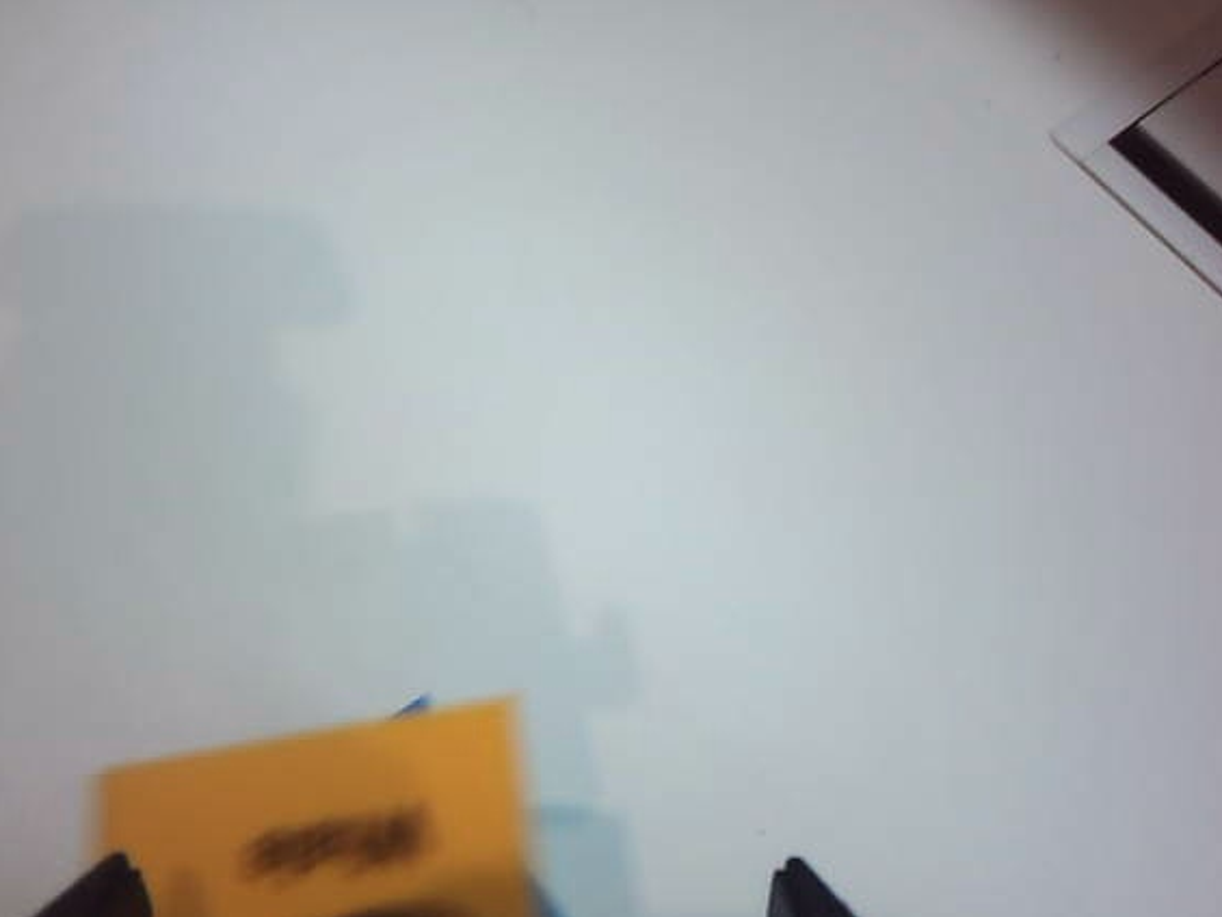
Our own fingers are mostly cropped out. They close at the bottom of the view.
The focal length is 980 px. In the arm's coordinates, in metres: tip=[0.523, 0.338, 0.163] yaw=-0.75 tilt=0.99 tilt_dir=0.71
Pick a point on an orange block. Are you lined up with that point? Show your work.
Orange block: pixel (336, 872)
Going straight down, the gripper lands at: (447, 904)
Error right in the image ≈ -0.013 m
Error up in the image ≈ 0.003 m
Image right, in the arm's axes = (cos(yaw), sin(yaw)) = (cos(-0.75), sin(-0.75)) = (0.732, -0.682)
Image up, in the arm's axes = (-sin(yaw), cos(yaw)) = (0.682, 0.732)
Move = error right * image right + error up * image up = -0.013 * (0.732, -0.682) + 0.003 * (0.682, 0.732) = (-0.007, 0.011) m
New position = tip + move = (0.523, 0.338) + (-0.007, 0.011) = (0.516, 0.349) m
Distance to move = sqrt((-0.007)^2 + 0.011^2) = 0.013 m
Lined up (within 0.02 m)? 0.013 < 0.02, so yes
